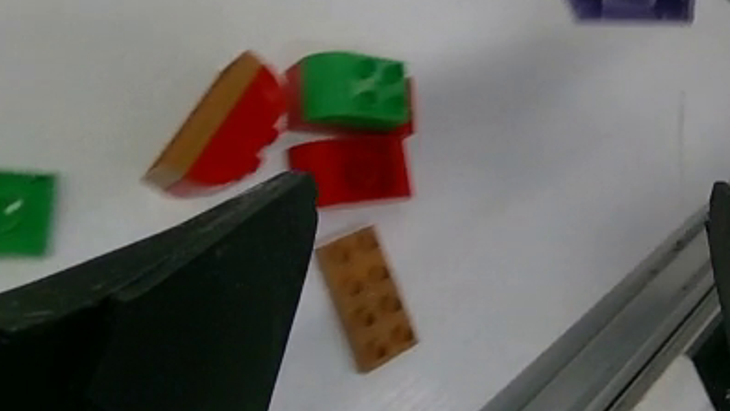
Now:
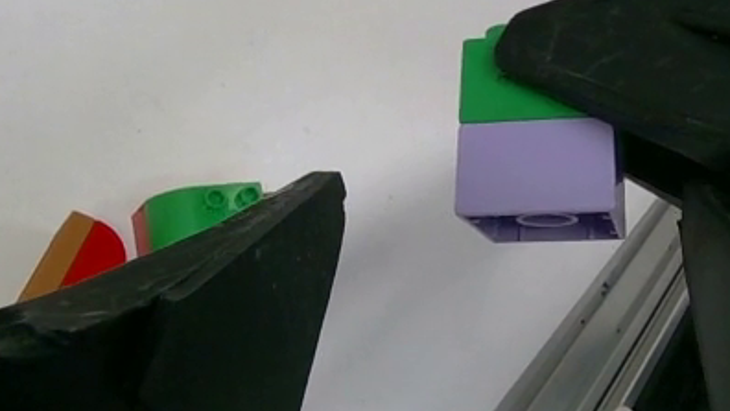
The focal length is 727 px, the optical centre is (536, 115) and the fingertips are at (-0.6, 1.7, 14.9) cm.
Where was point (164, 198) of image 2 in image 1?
[317, 59]
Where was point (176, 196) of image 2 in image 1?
[327, 58]
